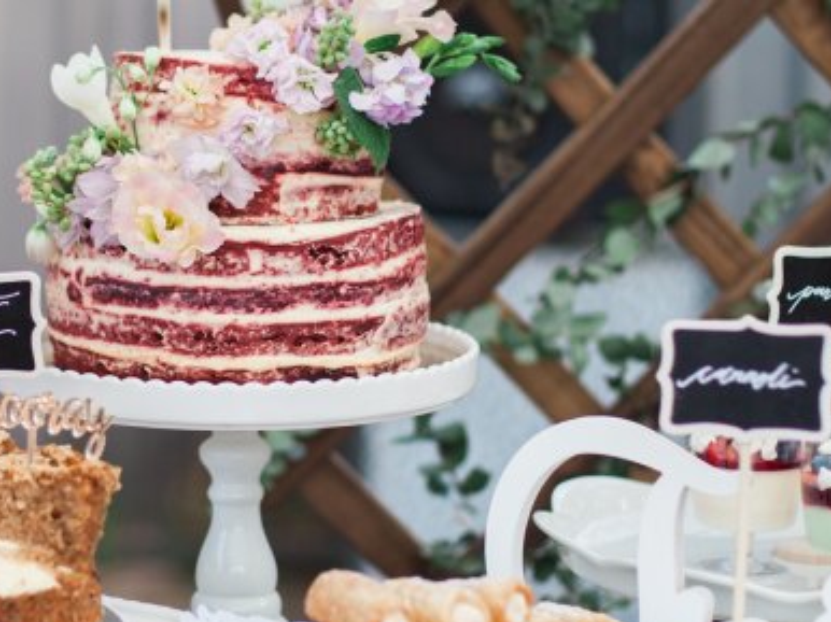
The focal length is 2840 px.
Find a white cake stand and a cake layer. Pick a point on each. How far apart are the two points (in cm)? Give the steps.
White cake stand: at (246, 450), depth ≈ 181.6 cm
Cake layer: at (250, 304), depth ≈ 176.3 cm
Gap across the image ≈ 9.3 cm
Depth gap = 181.6 − 176.3 = 5.3 cm
Straight-line distance = √(gap across the image² + depth gap²) = √(9.3² + 5.3²) = 10.7 cm
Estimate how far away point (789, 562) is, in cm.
166.6
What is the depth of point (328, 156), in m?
1.812
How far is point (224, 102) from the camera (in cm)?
179.5
